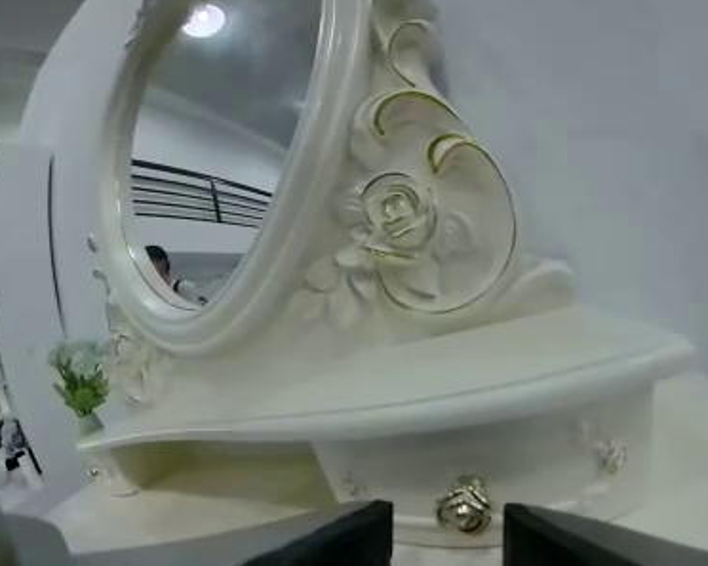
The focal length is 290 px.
> Where in the image do you see a small metal knob, and how far from the camera (in metres)? (Use 'absent' if it's out of view.)
<465, 502>, 0.093 m
> Locate a closed drawer with one point. (Use 'absent' if it's out of view.)
<389, 462>
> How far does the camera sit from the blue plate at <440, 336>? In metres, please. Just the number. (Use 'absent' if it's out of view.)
absent
